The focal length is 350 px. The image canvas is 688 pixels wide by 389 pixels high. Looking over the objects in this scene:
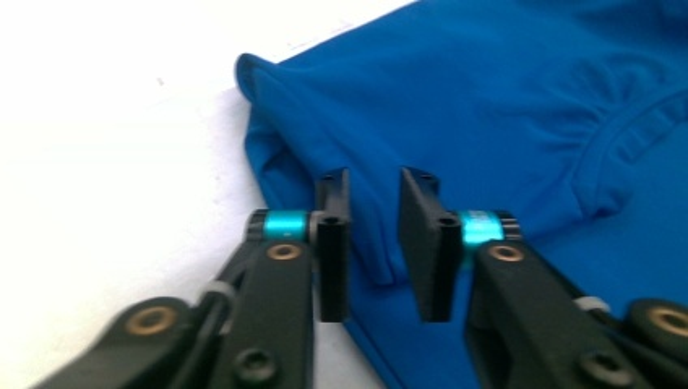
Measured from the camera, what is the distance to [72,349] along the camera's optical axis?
0.349 ft

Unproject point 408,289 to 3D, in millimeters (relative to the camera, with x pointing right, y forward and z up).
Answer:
(21, 114, -31)

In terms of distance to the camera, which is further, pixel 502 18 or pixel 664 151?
pixel 502 18

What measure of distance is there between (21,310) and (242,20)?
0.522ft

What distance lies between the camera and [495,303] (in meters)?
0.063

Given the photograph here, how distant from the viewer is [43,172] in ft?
0.435

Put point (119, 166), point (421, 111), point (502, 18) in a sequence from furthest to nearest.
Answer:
point (502, 18) > point (421, 111) > point (119, 166)

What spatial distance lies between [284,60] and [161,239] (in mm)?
102

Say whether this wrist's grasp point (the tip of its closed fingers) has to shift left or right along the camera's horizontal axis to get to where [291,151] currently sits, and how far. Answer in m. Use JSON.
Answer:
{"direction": "left", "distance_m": 0.031}

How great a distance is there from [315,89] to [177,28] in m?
0.083

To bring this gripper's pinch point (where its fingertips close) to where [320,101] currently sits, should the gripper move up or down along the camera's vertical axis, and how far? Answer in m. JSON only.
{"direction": "up", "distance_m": 0.049}

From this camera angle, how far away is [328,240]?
0.255ft

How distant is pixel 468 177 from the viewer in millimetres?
153

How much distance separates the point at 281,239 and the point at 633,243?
0.151 m

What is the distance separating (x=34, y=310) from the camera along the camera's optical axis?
0.110m

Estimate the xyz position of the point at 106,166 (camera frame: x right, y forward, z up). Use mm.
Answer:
(-93, 137, 11)

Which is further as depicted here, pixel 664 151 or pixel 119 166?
pixel 664 151

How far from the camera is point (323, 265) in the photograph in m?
0.079

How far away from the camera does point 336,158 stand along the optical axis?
0.456 feet

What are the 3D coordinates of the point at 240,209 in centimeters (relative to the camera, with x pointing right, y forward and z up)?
(-4.0, 13.5, -0.6)

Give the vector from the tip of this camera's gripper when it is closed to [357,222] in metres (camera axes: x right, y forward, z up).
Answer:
(-0.005, 0.009, -0.002)

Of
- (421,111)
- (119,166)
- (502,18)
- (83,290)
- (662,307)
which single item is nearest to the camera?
(662,307)

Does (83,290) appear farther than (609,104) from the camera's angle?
No

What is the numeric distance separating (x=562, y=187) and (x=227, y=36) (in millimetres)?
177

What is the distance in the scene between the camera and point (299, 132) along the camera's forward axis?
140 millimetres

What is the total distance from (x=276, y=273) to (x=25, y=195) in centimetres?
12.2

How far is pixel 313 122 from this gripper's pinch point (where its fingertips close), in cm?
5.5
